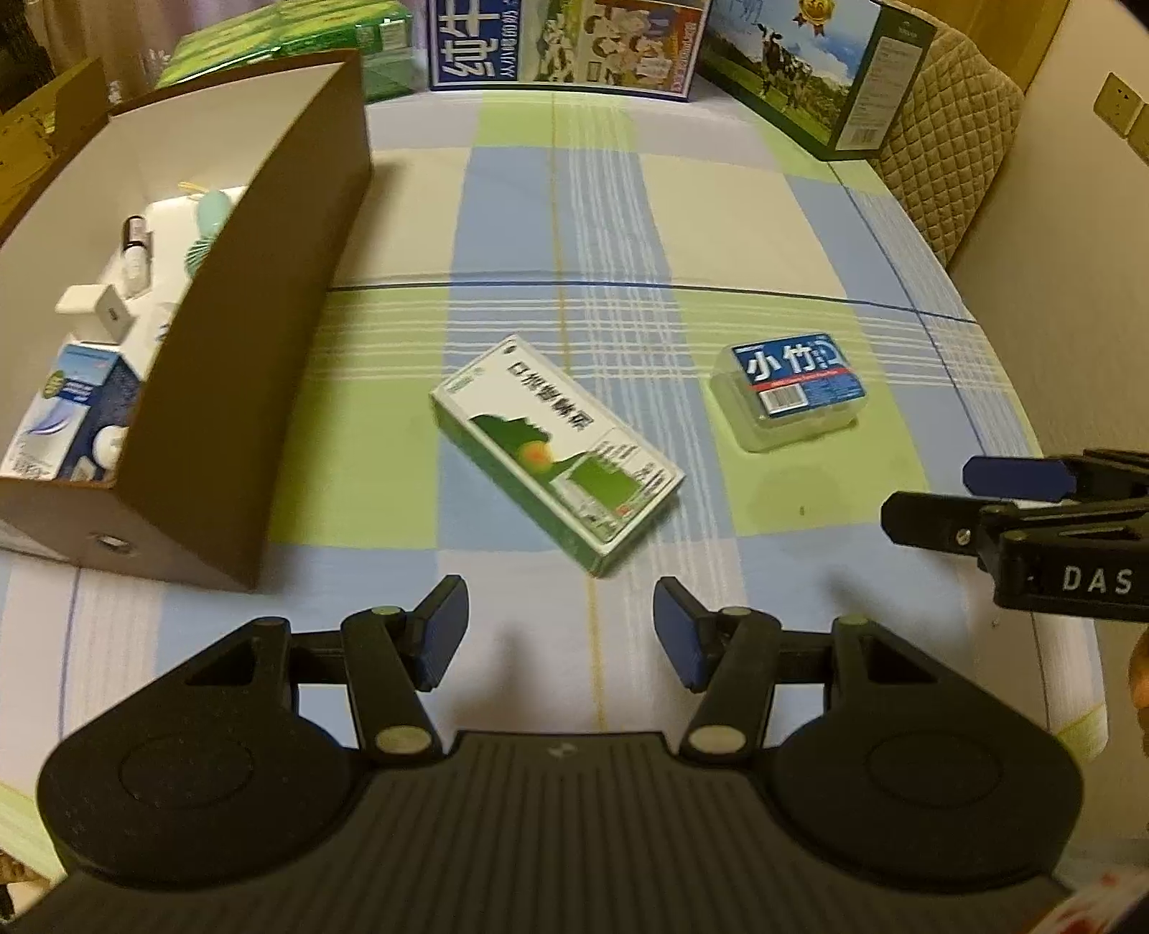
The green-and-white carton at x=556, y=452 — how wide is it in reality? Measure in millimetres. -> My estimate is 60 mm.
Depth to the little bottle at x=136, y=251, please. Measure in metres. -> Close to 0.297 m.
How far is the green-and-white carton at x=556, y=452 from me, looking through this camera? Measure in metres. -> Estimated at 0.236 m.
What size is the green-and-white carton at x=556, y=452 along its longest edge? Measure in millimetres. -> Around 116 mm, longest side.
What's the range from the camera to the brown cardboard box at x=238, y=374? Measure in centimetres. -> The brown cardboard box at x=238, y=374 sits about 20.1 cm away.
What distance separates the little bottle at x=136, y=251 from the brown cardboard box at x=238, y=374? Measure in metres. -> Roughly 0.247 m in a straight line.
